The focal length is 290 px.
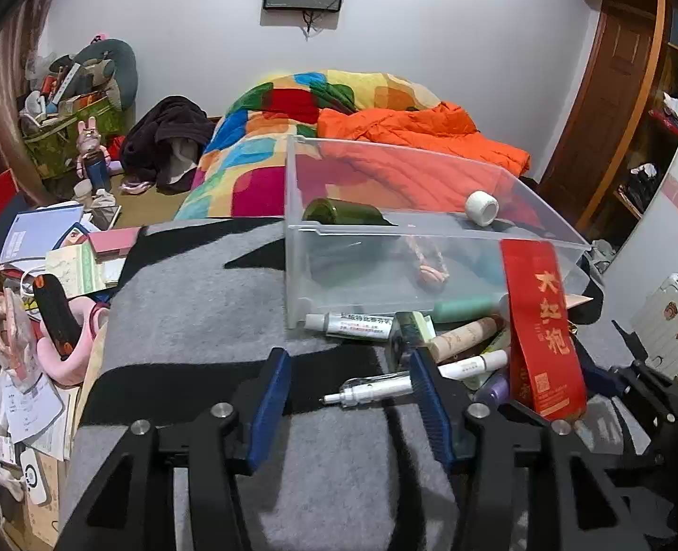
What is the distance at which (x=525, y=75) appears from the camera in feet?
4.44

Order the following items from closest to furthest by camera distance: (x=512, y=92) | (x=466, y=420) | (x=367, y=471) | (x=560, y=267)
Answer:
(x=466, y=420)
(x=367, y=471)
(x=560, y=267)
(x=512, y=92)

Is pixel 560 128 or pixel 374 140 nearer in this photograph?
pixel 374 140

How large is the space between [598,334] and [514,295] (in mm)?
191

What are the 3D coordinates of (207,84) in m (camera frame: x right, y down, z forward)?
(-0.763, -1.086, 1.267)

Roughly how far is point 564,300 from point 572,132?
243.9cm

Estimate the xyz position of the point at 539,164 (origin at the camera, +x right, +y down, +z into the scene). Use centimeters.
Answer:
(172.8, -98.0, 194.2)

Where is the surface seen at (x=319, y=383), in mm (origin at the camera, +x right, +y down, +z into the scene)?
(-11, 61, 156)

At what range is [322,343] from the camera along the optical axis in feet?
0.58

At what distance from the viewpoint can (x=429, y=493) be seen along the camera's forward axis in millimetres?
111

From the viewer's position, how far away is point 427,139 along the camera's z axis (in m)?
0.56

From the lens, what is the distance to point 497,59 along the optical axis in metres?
1.29

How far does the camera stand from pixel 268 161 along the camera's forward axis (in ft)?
1.72

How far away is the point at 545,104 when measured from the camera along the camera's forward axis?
151.4 centimetres

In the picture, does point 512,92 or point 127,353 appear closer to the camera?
point 127,353

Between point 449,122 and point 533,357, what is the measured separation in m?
0.67

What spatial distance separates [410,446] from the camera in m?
0.13

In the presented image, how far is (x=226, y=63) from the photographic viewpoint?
1207 millimetres

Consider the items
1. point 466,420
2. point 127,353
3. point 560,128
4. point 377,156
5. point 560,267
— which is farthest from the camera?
point 560,128

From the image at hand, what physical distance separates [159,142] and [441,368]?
2.979ft

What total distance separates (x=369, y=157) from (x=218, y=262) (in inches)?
6.84

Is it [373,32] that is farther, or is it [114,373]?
[373,32]

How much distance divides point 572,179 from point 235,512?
8.344 feet
